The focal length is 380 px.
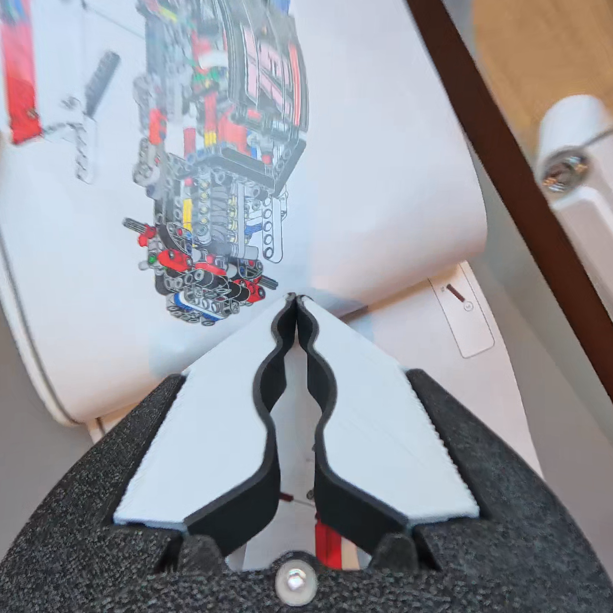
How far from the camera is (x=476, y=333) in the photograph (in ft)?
0.593

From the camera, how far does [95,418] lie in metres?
0.166

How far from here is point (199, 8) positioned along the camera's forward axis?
0.166 m

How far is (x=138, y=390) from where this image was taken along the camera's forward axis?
0.154 meters

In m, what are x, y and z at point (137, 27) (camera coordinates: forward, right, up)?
(0.165, -0.070, 0.112)

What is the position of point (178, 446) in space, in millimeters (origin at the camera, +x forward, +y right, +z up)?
(73, -26, -29)

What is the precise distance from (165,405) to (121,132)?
130mm

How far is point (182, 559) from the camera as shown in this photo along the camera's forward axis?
0.054 m

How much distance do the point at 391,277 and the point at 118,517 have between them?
131 millimetres

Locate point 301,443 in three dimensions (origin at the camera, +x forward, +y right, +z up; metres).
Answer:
(0.175, -0.004, -0.067)

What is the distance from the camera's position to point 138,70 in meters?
0.164

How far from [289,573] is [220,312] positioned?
114 mm

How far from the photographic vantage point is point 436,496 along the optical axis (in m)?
0.065

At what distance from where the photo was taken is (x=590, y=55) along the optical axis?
0.113m

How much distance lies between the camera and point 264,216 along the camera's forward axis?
16.0 centimetres
